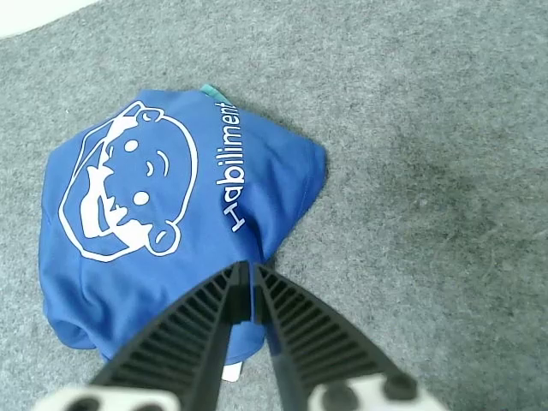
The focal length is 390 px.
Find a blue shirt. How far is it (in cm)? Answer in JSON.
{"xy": [171, 214], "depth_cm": 28.4}
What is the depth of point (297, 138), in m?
0.32
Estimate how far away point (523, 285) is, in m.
0.27
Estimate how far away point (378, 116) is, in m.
0.33
